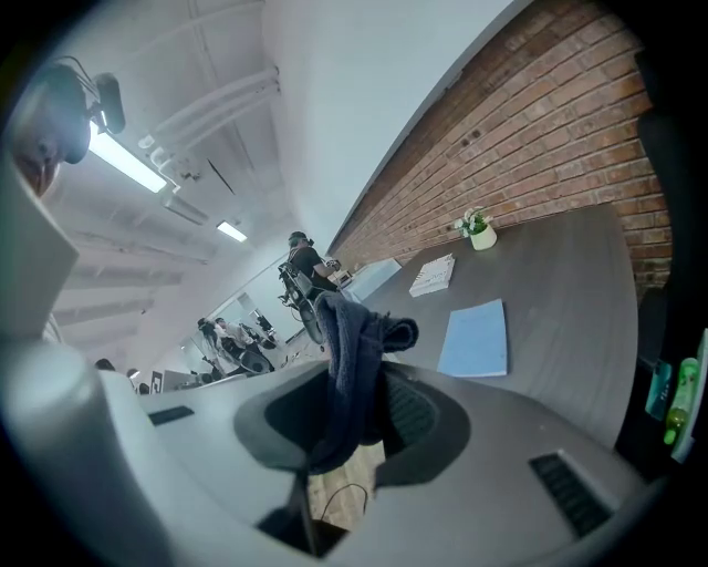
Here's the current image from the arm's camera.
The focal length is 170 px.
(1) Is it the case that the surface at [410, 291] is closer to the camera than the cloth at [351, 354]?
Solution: No
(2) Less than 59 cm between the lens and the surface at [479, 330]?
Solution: Yes
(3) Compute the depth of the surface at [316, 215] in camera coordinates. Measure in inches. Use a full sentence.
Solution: The depth of the surface at [316, 215] is 106.1 in.
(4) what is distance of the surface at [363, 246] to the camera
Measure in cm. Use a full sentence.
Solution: The z-distance from the camera to the surface at [363, 246] is 230.5 cm.
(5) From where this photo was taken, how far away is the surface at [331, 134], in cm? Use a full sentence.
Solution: From the viewpoint of this photo, the surface at [331, 134] is 101.1 cm away.
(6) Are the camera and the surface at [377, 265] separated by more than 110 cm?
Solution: Yes
